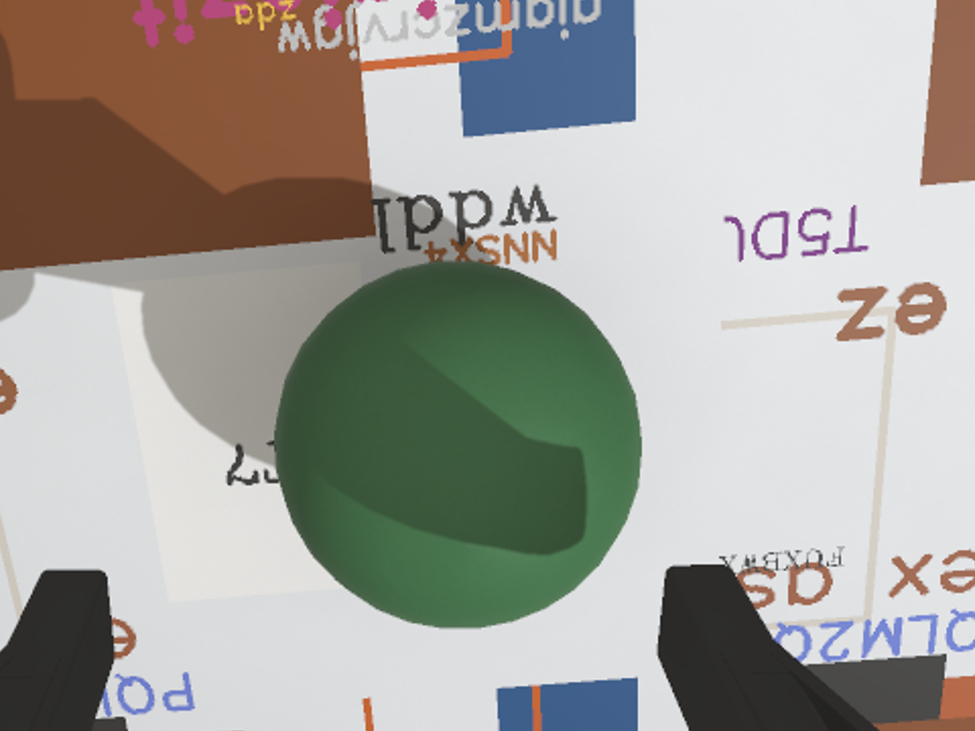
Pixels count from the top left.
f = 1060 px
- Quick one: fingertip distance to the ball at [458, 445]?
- About 0.024 m
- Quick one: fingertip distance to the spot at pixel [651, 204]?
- About 0.091 m
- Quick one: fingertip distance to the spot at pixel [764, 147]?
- About 0.106 m
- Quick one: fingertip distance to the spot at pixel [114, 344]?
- About 0.086 m
